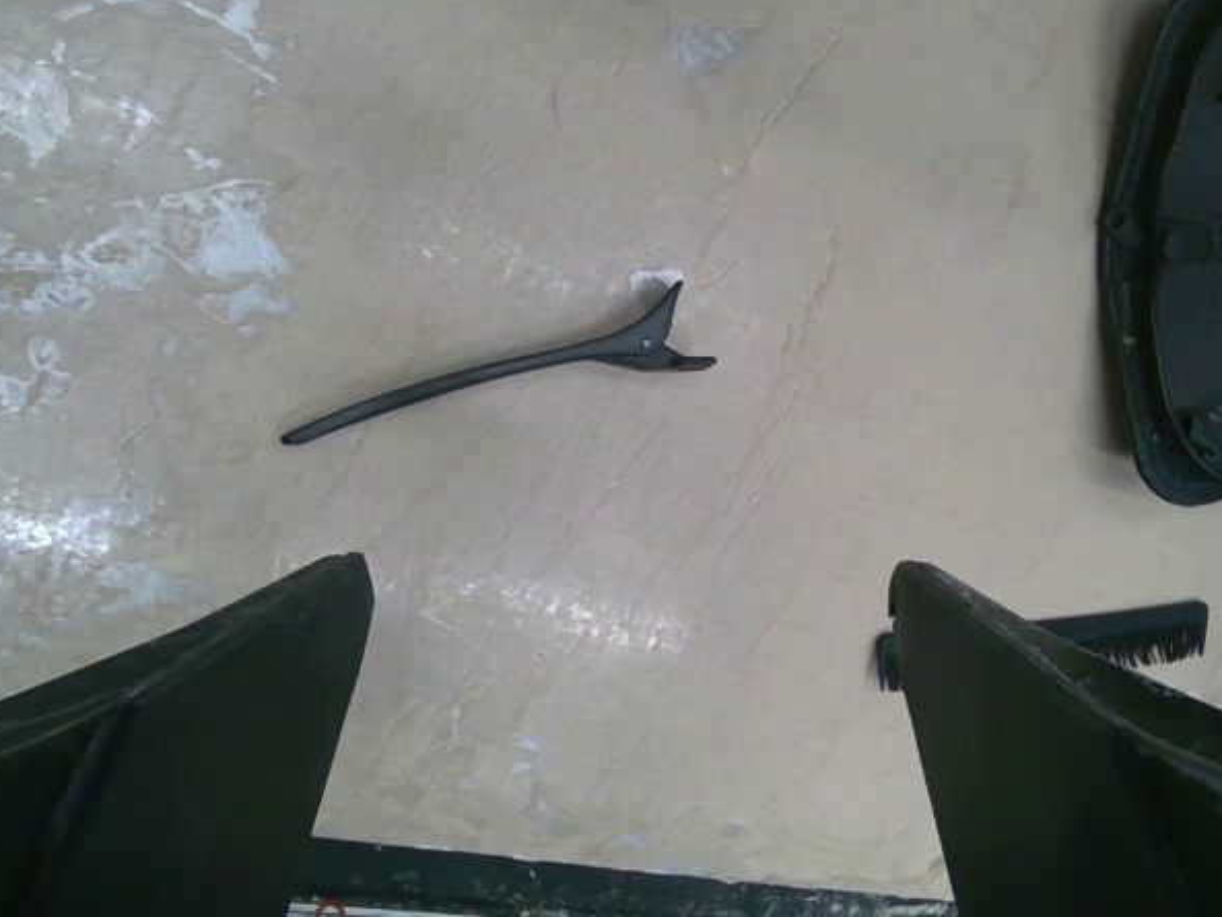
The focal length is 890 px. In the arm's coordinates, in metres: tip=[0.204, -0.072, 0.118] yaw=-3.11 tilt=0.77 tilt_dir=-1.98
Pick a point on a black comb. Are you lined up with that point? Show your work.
Black comb: at (1155, 633)
Where the gripper would land if it went straight down: (492, 456)
Gap right in the picture ≈ 0.274 m
Gap up in the picture ≈ -0.095 m
Picture right, in the arm's axes = (cos(yaw), sin(yaw)) = (cos(-3.11), sin(-3.11)) = (-1.000, -0.032)
Picture up, in the arm's axes = (-sin(yaw), cos(yaw)) = (0.032, -1.000)
Move = gap right * picture right + gap up * picture up = 0.274 * (-1.000, -0.032) + (-0.095) * (0.032, -1.000) = (-0.277, 0.086) m
New position = tip + move = (0.204, -0.072) + (-0.277, 0.086) = (-0.073, 0.014) m
Distance to move = sqrt((-0.277)^2 + 0.086^2) = 0.290 m
Lined up (within 0.02 m)? 0.290 >= 0.02, so no
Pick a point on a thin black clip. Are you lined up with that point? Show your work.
Thin black clip: at (633, 349)
Where the gripper would land if it went straight down: (492, 456)
Gap right in the picture ≈ 0.036 m
Gap up in the picture ≈ 0.030 m
Picture right, in the arm's axes = (cos(yaw), sin(yaw)) = (cos(-3.11), sin(-3.11)) = (-1.000, -0.032)
Picture up, in the arm's axes = (-sin(yaw), cos(yaw)) = (0.032, -1.000)
Move = gap right * picture right + gap up * picture up = 0.036 * (-1.000, -0.032) + 0.030 * (0.032, -1.000) = (-0.035, -0.031) m
New position = tip + move = (0.204, -0.072) + (-0.035, -0.031) = (0.169, -0.103) m
Distance to move = sqrt((-0.035)^2 + (-0.031)^2) = 0.047 m
Lined up (within 0.02 m)? 0.047 >= 0.02, so no
